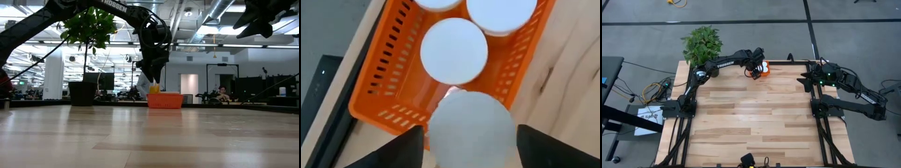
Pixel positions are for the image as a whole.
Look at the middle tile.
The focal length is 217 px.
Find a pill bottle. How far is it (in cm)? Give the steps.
Pixel: (471, 133)
Edges: (428, 134), (515, 134)
Apparent span = 515 − 428 = 87 px
Real span ≈ 4.0 cm
Distance from the camera = focal length × real span ÷ apparent span = 217 × 4.0 ÷ 87 = 10.0 cm
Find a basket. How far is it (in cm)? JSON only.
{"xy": [376, 80], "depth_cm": 17.4}
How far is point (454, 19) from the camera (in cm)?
14.0
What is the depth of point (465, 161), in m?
0.100
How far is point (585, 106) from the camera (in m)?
0.193
